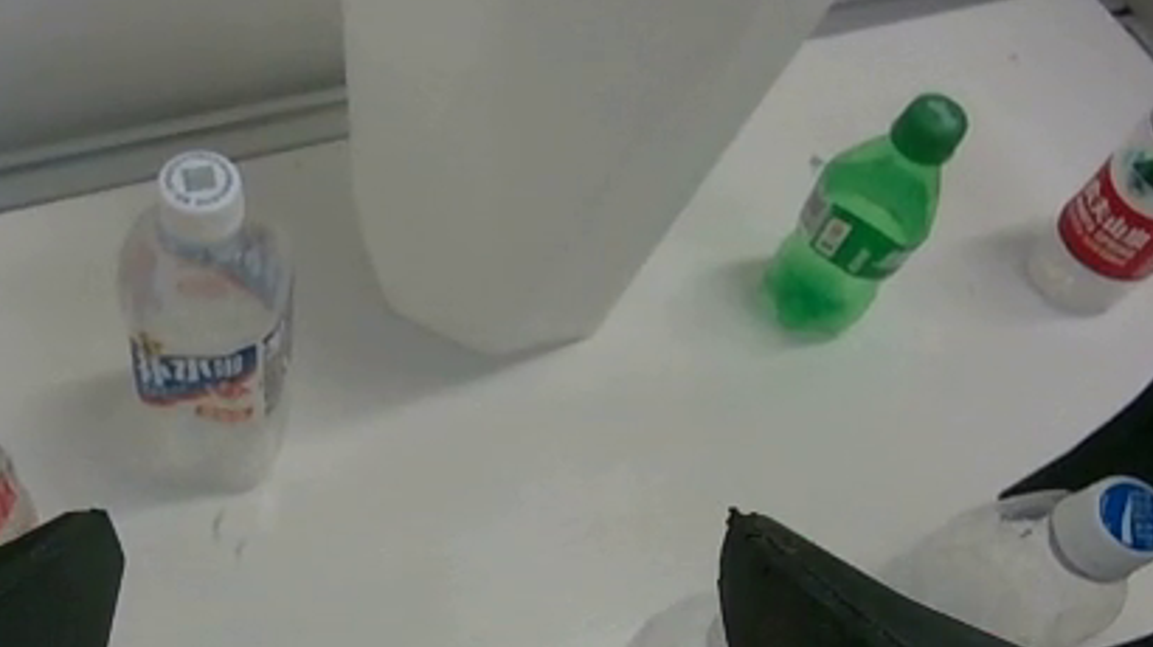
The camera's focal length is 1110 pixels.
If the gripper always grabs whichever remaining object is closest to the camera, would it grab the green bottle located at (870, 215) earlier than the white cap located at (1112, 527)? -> no
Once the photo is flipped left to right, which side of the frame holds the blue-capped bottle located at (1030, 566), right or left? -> left
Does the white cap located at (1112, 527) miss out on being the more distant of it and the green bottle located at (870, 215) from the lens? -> yes
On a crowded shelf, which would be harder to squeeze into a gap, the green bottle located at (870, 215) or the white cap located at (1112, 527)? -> the green bottle
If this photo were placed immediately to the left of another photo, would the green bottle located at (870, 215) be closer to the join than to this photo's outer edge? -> yes
